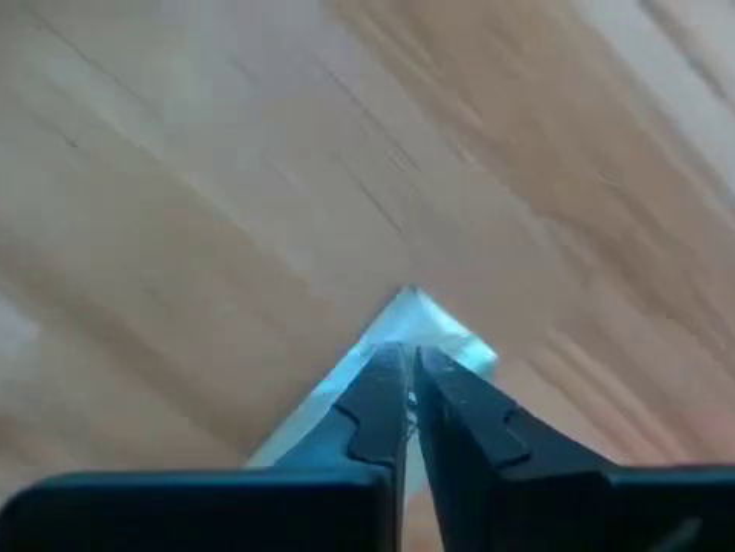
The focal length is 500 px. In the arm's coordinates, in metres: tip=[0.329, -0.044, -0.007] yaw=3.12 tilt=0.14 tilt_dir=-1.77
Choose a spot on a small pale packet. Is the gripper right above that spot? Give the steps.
Small pale packet: at (423, 328)
Going straight down, the gripper lands at: (408, 347)
Error right in the picture ≈ 0.004 m
Error up in the picture ≈ 0.005 m
Picture right, in the arm's axes = (cos(yaw), sin(yaw)) = (cos(3.12), sin(3.12)) = (-1.000, 0.022)
Picture up, in the arm's axes = (-sin(yaw), cos(yaw)) = (-0.022, -1.000)
Move = error right × picture right + error up × picture up = 0.004 × (-1.000, 0.022) + 0.005 × (-0.022, -1.000) = (-0.004, -0.005) m
New position = tip + move = (0.329, -0.044) + (-0.004, -0.005) = (0.325, -0.049) m
Distance to move = √((-0.004)² + (-0.005)²) = 0.006 m
Lined up (within 0.02 m)? 0.006 < 0.02, so yes
